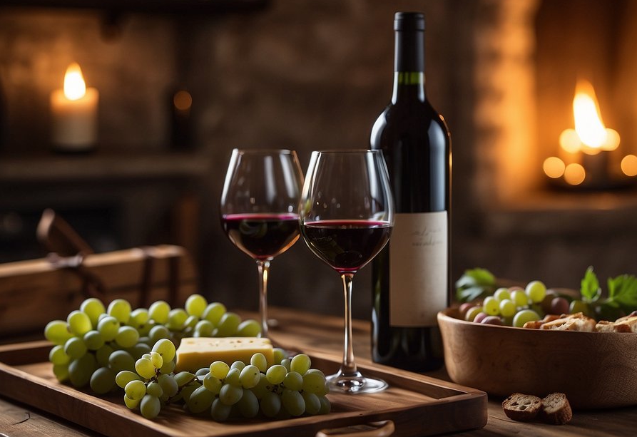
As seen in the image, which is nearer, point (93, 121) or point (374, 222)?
point (374, 222)

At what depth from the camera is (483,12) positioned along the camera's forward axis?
11.6ft

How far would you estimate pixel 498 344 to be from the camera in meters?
1.03

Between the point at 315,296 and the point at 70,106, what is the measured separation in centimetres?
109

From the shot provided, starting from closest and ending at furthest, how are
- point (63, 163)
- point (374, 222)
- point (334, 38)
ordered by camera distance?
point (374, 222)
point (63, 163)
point (334, 38)

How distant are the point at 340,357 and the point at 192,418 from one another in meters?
0.25

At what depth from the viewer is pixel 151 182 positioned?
3.17 m

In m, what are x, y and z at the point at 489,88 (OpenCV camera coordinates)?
(0.61, -0.46, 3.59)

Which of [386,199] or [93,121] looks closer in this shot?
[386,199]

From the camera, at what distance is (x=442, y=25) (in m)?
3.55

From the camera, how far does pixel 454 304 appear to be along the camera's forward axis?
1481 mm

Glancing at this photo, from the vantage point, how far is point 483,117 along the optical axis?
358cm

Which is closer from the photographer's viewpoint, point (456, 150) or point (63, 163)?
point (63, 163)

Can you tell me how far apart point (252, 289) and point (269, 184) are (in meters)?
2.15

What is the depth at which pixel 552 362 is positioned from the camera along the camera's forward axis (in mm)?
1000

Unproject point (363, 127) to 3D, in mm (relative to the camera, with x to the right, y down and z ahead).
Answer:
(156, -314, 3489)

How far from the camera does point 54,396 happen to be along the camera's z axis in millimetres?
997

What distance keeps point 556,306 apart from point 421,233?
0.60ft

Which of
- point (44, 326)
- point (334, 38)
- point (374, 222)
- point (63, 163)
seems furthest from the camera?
point (334, 38)

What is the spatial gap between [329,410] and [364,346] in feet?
1.34

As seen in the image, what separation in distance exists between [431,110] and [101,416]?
51 cm

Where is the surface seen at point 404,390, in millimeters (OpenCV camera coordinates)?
(89, 179, 1047)

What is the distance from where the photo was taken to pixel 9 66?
118 inches
